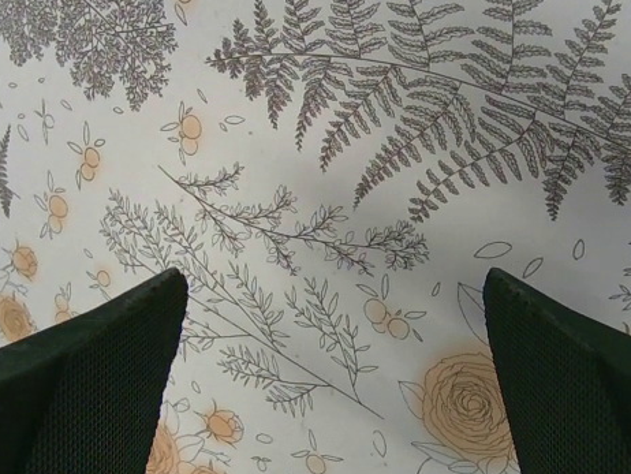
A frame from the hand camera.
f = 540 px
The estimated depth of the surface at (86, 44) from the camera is twenty-four centimetres.
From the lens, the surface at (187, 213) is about twenty-three centimetres away.
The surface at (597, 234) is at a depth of sixteen centimetres.
